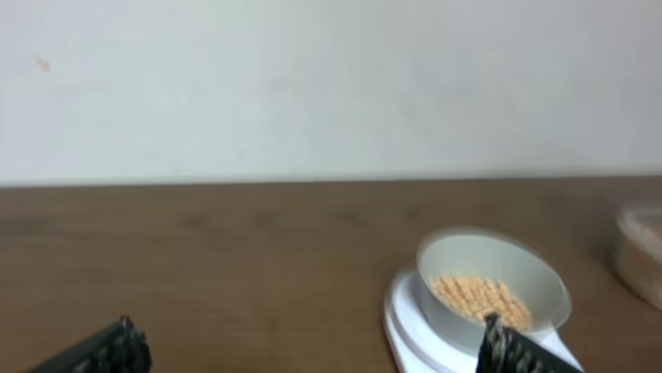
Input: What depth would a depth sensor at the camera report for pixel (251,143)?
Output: Around 59.3 centimetres
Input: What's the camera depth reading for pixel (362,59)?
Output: Around 56.5 centimetres
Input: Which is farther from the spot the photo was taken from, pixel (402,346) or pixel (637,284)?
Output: Pixel (637,284)
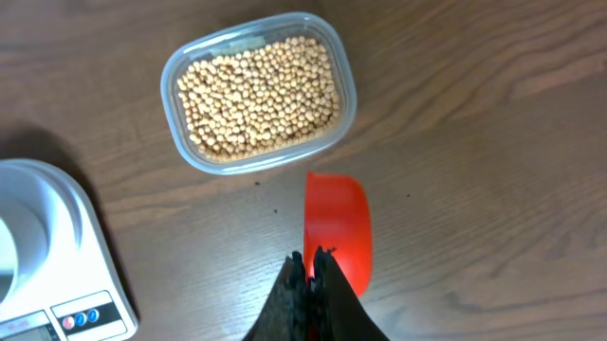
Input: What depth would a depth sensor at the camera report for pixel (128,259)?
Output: Around 34.2 centimetres
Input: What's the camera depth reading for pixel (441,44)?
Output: Around 32.0 centimetres
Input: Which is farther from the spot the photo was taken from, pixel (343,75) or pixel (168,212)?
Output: Pixel (168,212)
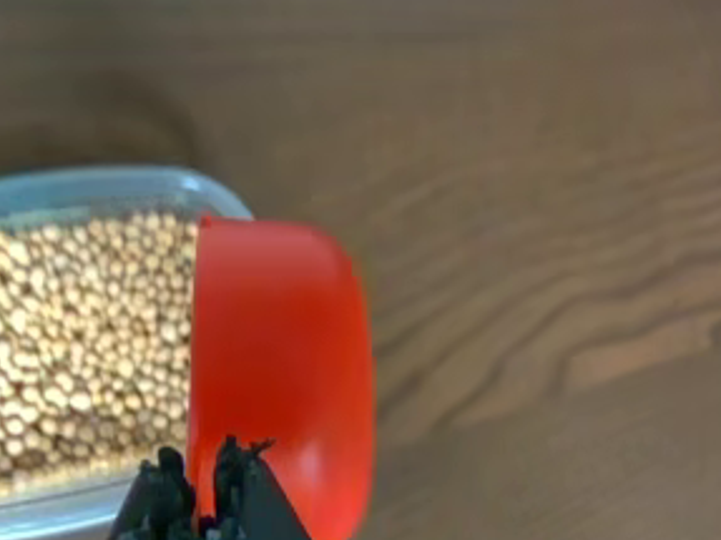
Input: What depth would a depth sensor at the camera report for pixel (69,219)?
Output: Around 29.1 centimetres
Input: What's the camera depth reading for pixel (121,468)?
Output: Around 29.0 centimetres
